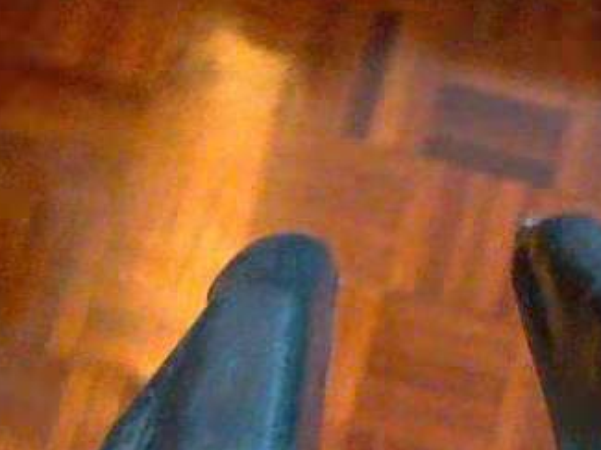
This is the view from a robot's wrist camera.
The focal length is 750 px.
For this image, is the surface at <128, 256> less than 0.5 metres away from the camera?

No

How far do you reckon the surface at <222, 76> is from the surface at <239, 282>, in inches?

Roughly 26.4 inches

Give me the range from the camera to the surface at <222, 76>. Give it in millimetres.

Roughly 730 millimetres

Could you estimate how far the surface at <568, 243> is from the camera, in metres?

Roughly 0.083 metres

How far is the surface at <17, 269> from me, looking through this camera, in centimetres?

Roughly 72.6 centimetres

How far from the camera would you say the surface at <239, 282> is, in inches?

Roughly 3.1 inches

